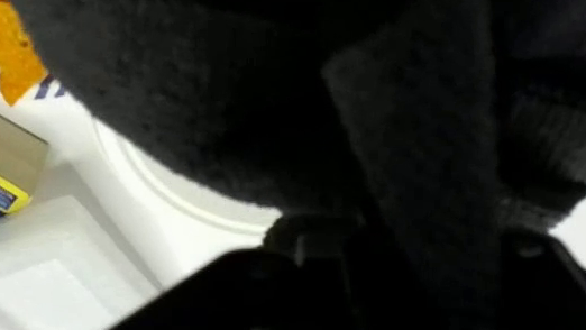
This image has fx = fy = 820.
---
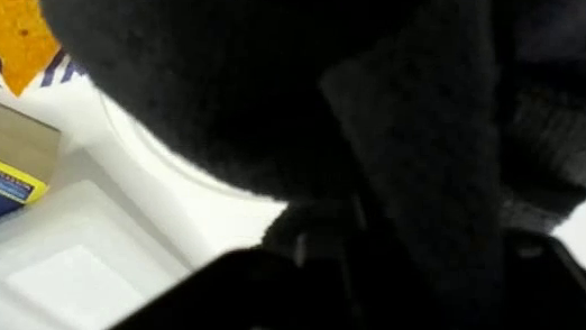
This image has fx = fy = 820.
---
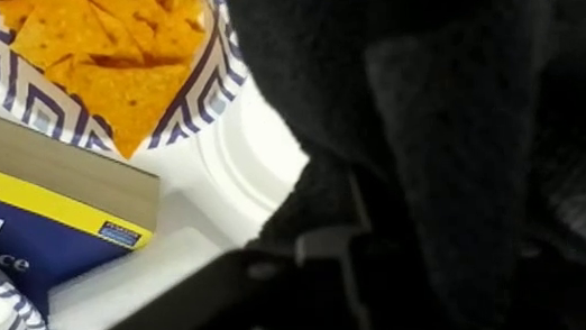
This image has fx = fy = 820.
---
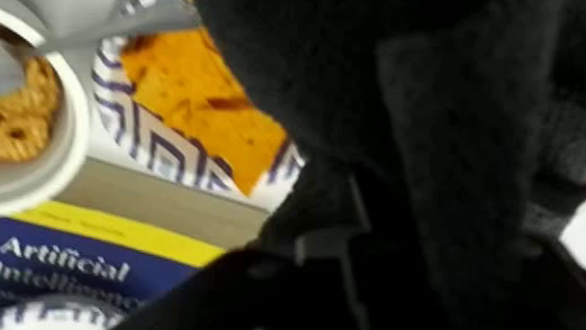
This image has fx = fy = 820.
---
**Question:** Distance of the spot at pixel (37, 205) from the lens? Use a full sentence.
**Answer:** The picture puts the spot at pixel (37, 205) at a depth of 19.7 in.

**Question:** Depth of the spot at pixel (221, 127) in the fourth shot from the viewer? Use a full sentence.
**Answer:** Along the camera's viewing axis, the spot at pixel (221, 127) in the fourth shot is 19.3 in out.

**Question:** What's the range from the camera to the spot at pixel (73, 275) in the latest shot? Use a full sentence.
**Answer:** The camera is separated from the spot at pixel (73, 275) in the latest shot by 21.4 in.

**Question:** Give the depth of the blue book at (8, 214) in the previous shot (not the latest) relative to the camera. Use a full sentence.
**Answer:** By my estimate, the blue book at (8, 214) in the previous shot (not the latest) is 20.1 in from the camera.

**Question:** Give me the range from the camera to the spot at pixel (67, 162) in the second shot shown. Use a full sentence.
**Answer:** In camera coordinates, the spot at pixel (67, 162) in the second shot shown has a depth of 20.2 in.

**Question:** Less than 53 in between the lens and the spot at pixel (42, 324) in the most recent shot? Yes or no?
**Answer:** Yes

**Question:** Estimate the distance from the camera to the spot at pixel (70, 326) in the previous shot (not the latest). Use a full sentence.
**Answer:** In camera coordinates, the spot at pixel (70, 326) in the previous shot (not the latest) has a depth of 21.3 in.

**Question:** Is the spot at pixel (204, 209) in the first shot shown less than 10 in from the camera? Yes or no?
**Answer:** No

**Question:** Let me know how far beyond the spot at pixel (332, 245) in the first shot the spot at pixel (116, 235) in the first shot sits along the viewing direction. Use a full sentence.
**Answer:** The extra depth of the spot at pixel (116, 235) in the first shot over the spot at pixel (332, 245) in the first shot is 16.3 in.

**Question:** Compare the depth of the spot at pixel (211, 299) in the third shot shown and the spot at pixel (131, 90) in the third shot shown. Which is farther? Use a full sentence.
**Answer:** Given the spot at pixel (211, 299) in the third shot shown and the spot at pixel (131, 90) in the third shot shown, the farther one from the lens is the spot at pixel (131, 90) in the third shot shown.

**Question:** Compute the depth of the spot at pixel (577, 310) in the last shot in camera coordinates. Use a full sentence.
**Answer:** The distance between the lens and the spot at pixel (577, 310) in the last shot is 4.2 in.

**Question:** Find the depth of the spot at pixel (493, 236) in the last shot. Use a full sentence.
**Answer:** By my estimate, the spot at pixel (493, 236) in the last shot is 4.2 in from the camera.

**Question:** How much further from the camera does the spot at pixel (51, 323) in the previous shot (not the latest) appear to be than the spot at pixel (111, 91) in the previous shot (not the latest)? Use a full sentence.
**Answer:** The spot at pixel (51, 323) in the previous shot (not the latest) sits deeper in the scene than the spot at pixel (111, 91) in the previous shot (not the latest), by 3.1 in.

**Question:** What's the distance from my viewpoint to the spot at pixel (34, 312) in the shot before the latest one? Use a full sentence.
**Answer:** Looking through the camera, the spot at pixel (34, 312) in the shot before the latest one is about 20.7 in away.

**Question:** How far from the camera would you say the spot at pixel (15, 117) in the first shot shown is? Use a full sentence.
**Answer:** The camera depth at the spot at pixel (15, 117) in the first shot shown is 19.6 in.

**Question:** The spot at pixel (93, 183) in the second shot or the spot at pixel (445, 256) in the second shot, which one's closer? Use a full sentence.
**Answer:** Between the spot at pixel (445, 256) in the second shot and the spot at pixel (93, 183) in the second shot, the one that comes first in depth is the spot at pixel (445, 256) in the second shot.

